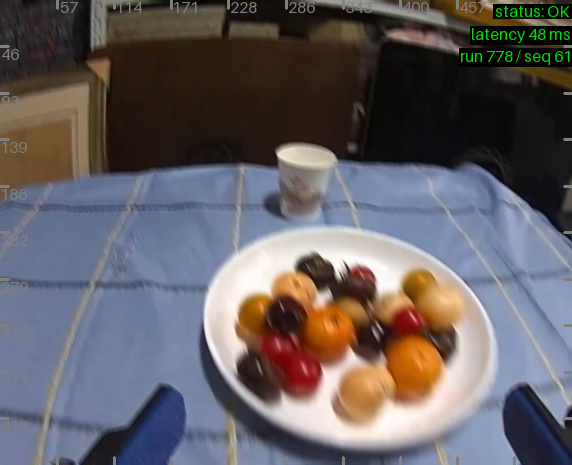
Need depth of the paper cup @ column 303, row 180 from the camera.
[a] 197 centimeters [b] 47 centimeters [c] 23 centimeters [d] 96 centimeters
b
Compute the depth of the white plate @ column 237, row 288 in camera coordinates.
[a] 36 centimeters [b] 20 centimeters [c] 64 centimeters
a
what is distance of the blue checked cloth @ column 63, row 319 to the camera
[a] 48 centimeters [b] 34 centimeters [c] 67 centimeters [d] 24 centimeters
b
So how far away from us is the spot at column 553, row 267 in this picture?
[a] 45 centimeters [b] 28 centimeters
a
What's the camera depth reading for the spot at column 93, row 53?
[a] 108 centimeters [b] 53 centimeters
a
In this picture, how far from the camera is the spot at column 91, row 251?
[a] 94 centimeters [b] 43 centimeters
b
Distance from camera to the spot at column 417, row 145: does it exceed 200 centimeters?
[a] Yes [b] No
b
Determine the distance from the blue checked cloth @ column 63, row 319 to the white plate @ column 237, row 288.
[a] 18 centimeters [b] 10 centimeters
a
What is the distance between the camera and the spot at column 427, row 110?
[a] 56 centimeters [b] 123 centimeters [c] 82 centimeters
b
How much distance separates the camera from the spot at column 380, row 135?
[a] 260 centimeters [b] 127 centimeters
b
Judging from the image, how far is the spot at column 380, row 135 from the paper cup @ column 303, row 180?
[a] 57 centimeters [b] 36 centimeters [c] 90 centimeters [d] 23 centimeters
c
